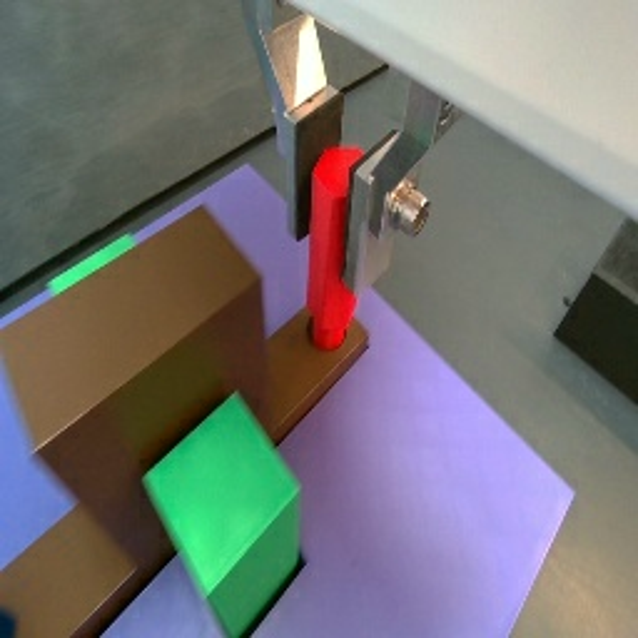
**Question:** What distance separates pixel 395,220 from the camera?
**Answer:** 11.8cm.

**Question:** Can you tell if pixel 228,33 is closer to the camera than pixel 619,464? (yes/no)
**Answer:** No.

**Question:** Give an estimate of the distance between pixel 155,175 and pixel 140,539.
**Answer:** 25.1cm.

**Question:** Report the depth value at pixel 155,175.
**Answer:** 31.7cm.

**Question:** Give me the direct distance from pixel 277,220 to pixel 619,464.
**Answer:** 23.2cm.

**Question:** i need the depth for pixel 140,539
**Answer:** 12.2cm.

